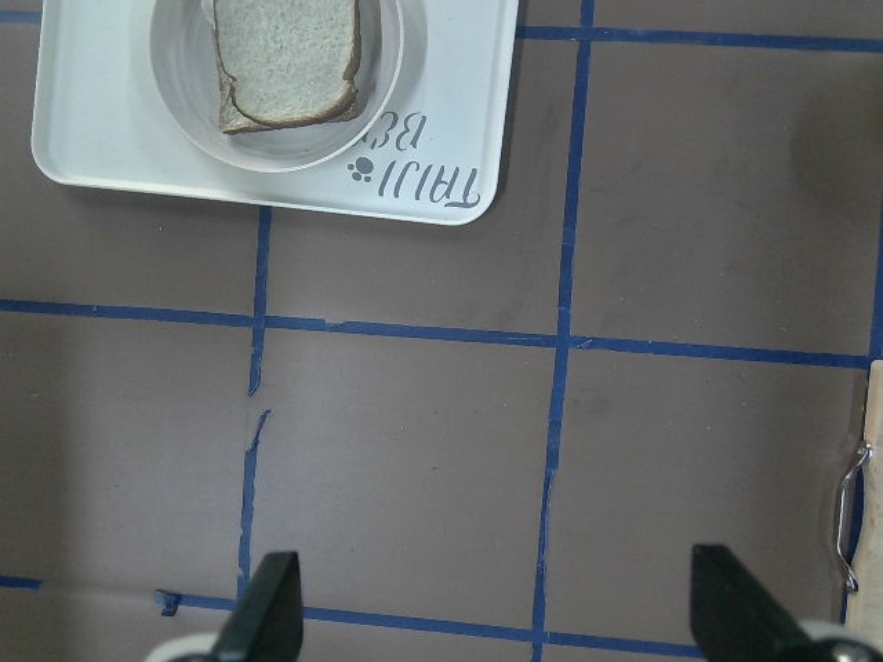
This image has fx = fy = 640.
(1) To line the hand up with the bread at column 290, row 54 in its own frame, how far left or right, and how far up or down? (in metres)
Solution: Move 0.127 metres left and 0.233 metres up.
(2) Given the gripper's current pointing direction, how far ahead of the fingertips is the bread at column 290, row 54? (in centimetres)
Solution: Looks like 33.5 centimetres.
